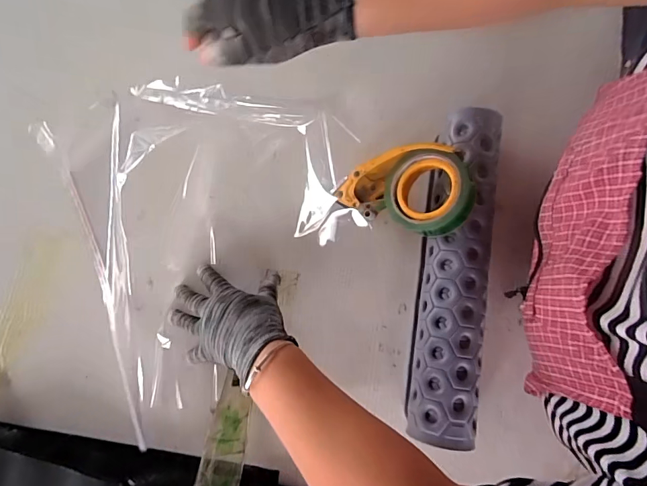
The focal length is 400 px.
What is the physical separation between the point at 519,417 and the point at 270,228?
407mm

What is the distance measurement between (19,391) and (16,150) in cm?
32.9

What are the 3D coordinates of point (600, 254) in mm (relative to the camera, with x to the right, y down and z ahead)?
(202, 9, 290)

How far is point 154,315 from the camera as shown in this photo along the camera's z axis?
20.35 inches

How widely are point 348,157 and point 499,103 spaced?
271 mm

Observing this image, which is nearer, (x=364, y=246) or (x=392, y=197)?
(x=392, y=197)

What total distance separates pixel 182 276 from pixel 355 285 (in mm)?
230

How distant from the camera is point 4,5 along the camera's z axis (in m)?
0.589

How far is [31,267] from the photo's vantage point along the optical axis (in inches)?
20.96

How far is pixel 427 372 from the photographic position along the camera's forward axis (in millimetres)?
450

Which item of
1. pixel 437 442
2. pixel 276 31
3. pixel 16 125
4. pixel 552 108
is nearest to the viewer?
pixel 276 31

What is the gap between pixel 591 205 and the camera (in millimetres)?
320

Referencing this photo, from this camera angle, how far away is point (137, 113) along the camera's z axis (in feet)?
1.844

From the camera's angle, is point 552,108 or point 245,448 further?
point 552,108

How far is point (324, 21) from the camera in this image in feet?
1.145

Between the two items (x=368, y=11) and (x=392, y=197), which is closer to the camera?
(x=368, y=11)

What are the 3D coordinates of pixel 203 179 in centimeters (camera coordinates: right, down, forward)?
(-16.5, -8.7, 54.4)

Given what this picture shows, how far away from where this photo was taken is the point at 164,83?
20.82 inches

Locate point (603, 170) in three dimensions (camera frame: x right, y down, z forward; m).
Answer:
(0.211, -0.054, 0.300)

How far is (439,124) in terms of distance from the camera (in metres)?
0.564

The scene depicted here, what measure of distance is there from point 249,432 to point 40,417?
25.8cm

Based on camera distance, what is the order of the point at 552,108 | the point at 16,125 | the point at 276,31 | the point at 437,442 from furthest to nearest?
the point at 552,108, the point at 16,125, the point at 437,442, the point at 276,31

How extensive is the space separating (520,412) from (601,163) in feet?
1.155
